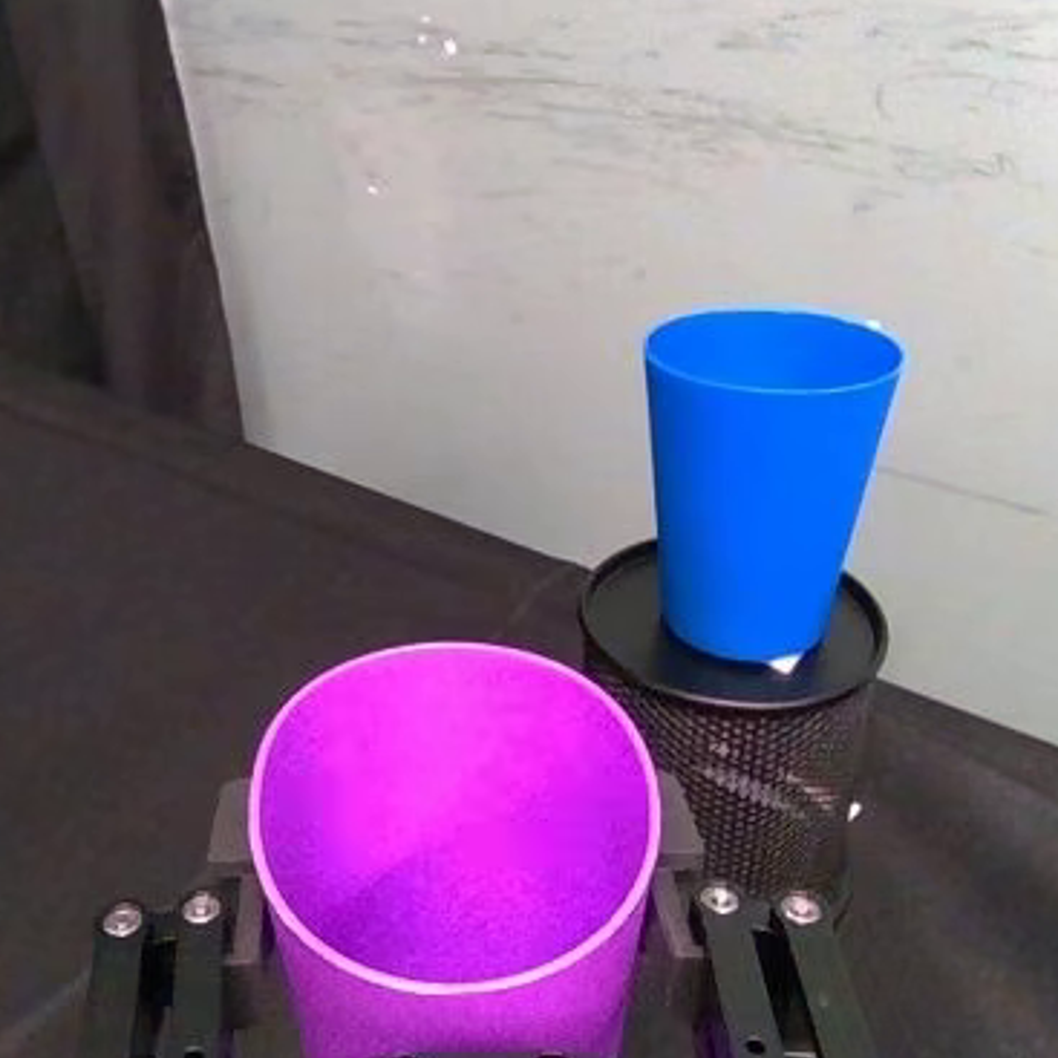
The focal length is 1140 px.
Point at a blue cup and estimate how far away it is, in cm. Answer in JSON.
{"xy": [768, 396], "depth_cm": 26.1}
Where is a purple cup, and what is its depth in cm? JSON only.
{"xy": [456, 797], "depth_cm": 17.1}
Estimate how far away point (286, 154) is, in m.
0.959
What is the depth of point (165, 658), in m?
0.478
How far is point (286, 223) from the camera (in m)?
0.990
